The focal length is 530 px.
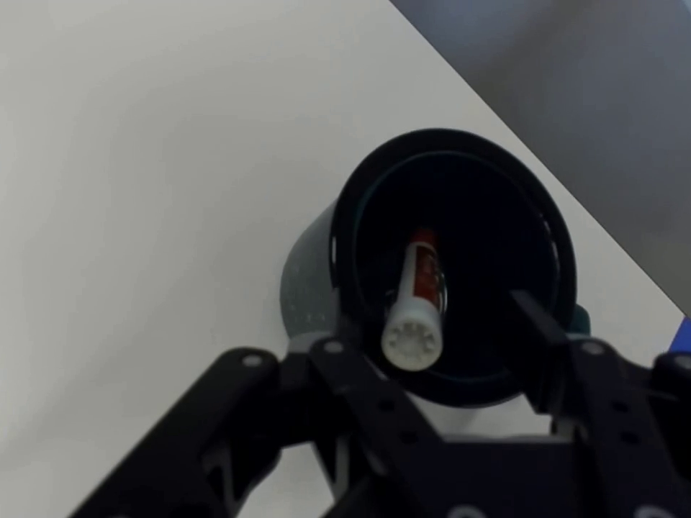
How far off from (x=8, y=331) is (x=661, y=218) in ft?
3.629

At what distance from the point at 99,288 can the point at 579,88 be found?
0.953 m

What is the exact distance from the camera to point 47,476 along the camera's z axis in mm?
208

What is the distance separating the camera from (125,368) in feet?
0.743

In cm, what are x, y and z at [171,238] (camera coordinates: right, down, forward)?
(-8.2, -1.0, 24.6)

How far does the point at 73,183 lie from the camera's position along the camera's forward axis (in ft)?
0.772

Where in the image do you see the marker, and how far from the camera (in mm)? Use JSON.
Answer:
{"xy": [419, 283], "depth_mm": 188}

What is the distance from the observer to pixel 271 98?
11.08 inches

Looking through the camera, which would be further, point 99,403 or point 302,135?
point 302,135

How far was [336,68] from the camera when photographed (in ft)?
0.986

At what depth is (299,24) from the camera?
29.8 cm

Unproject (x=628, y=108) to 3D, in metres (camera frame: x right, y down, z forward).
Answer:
(0.486, -0.259, 0.924)

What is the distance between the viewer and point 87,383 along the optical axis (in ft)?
0.721

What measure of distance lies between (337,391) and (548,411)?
6.7 cm

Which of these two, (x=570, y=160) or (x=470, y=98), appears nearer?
(x=470, y=98)

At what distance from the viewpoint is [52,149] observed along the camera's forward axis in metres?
0.235

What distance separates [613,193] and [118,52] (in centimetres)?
102.7

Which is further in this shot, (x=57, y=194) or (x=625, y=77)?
(x=625, y=77)
